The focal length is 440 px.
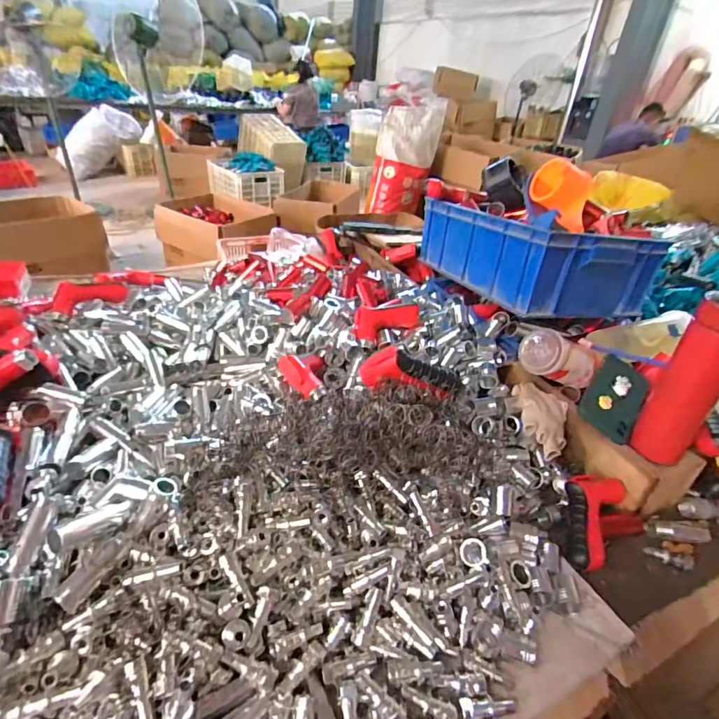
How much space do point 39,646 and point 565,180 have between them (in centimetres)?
85.8

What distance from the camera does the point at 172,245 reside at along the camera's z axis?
241.5 centimetres

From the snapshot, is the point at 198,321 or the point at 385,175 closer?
the point at 198,321

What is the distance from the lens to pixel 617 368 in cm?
66.1

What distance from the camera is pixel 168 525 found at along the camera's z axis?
1.421 feet

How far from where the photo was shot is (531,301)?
2.364 ft

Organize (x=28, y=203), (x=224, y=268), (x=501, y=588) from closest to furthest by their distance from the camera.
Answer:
(x=501, y=588)
(x=224, y=268)
(x=28, y=203)

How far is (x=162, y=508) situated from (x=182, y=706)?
0.16 meters

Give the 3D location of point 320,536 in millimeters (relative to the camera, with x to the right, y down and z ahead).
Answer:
(-41, 185, 458)

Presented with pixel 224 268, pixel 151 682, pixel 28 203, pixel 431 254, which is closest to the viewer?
pixel 151 682

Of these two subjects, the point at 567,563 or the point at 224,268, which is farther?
the point at 224,268

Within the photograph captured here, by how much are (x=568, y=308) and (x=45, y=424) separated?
2.604 feet

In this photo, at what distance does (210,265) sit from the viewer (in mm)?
1218

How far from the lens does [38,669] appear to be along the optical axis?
0.36 m

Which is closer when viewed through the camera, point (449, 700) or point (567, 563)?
point (449, 700)

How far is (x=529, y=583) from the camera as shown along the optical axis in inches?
19.70

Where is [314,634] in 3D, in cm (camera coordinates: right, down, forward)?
(-4.3, 26.1, 41.5)

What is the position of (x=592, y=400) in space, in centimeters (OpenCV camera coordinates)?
(33.0, 5.8, 62.2)

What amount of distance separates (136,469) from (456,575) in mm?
392

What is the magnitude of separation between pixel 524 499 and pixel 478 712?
0.887 ft

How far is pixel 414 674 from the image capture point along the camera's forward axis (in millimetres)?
407

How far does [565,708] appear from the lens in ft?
1.39

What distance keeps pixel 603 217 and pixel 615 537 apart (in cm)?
51.7
